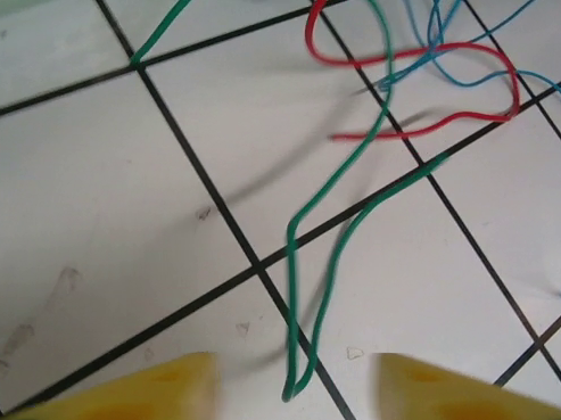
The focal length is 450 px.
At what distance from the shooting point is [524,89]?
0.858 ft

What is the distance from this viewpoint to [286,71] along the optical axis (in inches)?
8.44

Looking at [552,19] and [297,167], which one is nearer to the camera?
[297,167]

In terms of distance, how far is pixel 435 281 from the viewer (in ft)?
0.669

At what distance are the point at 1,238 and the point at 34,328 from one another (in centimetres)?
3.4

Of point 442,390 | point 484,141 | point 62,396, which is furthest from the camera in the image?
point 484,141

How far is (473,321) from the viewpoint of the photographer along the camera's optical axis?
204mm

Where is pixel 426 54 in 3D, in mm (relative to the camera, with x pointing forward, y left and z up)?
(246, -80, 86)

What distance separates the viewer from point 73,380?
15.1 cm

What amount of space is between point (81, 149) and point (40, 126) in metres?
0.017

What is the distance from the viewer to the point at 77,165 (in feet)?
0.566

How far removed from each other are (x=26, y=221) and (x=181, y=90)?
0.081m

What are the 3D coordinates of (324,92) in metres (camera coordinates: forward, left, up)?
(0.217, -0.022, 0.057)

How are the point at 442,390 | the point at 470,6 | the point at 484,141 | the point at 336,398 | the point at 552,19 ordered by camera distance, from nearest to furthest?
the point at 442,390 < the point at 336,398 < the point at 484,141 < the point at 470,6 < the point at 552,19

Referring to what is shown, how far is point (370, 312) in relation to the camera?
19.0cm

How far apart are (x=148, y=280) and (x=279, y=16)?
5.61 inches

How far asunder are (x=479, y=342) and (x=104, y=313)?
160mm

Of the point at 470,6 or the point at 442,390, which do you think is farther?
the point at 470,6

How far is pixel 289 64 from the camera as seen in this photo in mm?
216

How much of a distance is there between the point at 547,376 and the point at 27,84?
10.20 inches

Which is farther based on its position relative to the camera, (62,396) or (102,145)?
(102,145)

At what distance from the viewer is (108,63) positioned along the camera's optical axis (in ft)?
0.618

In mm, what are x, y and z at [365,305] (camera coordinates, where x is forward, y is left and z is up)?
(190, -36, -41)
